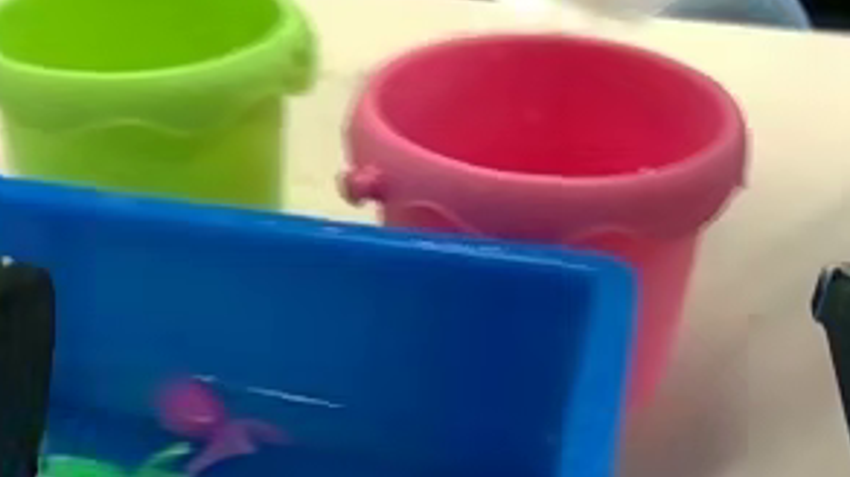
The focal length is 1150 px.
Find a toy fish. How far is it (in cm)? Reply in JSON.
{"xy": [190, 411], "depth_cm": 31.3}
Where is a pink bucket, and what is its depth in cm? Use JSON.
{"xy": [545, 141], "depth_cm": 38.0}
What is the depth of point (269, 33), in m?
0.393
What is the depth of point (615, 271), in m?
0.276
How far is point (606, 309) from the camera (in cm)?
26.3
